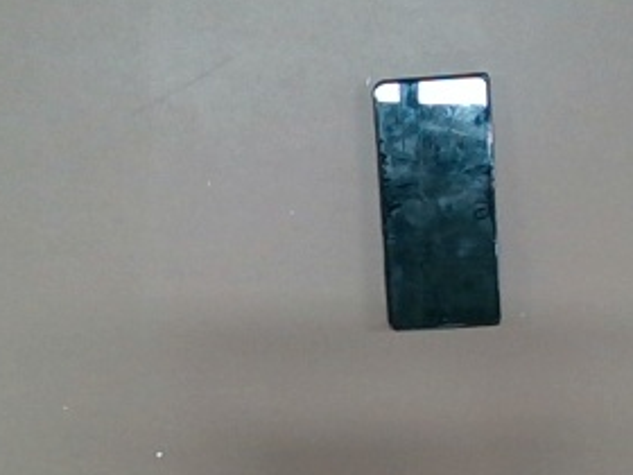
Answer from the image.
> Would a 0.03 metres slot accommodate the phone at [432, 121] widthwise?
Nope
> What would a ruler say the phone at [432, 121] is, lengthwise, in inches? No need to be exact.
Roughly 6 inches
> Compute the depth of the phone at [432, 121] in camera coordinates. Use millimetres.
Roughly 541 millimetres
